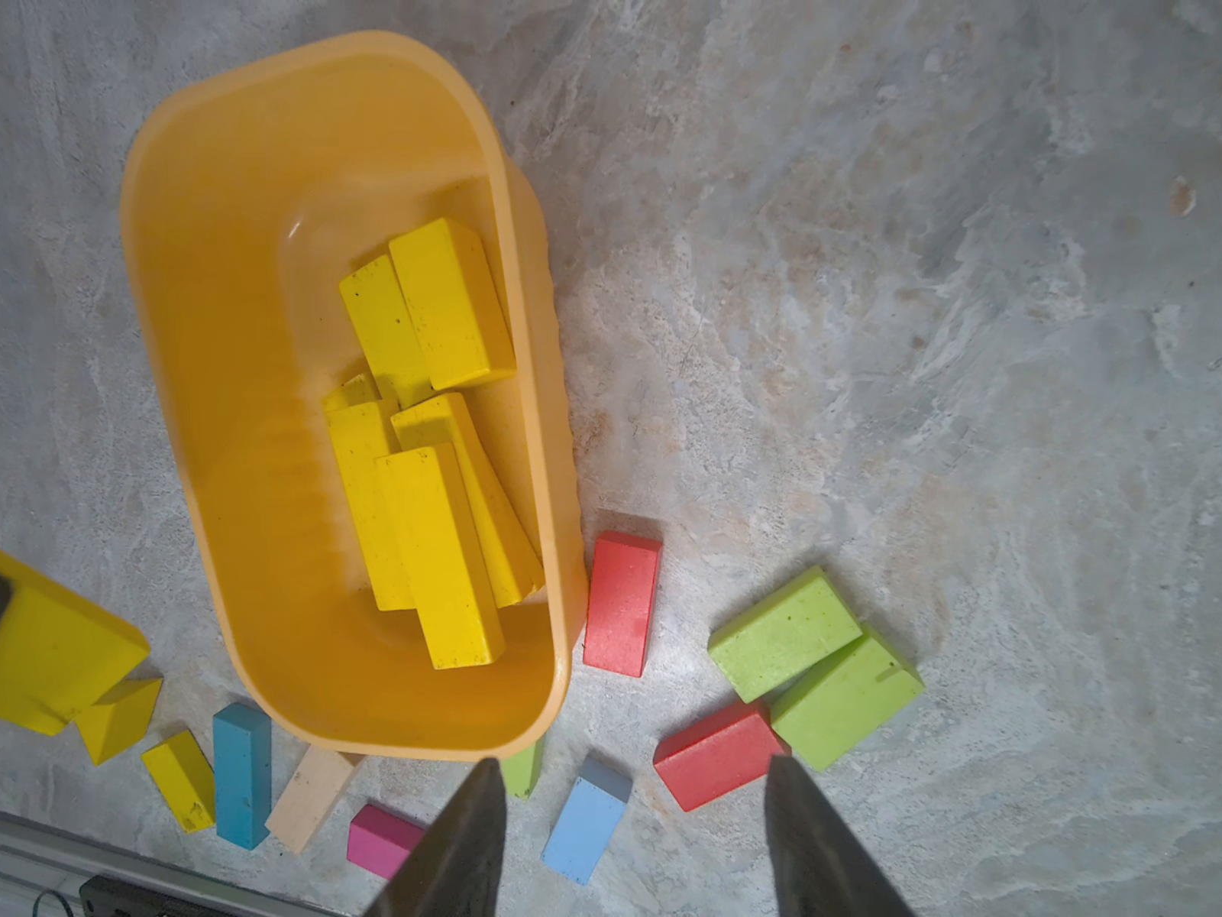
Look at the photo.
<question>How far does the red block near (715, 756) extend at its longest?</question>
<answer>5.9 cm.</answer>
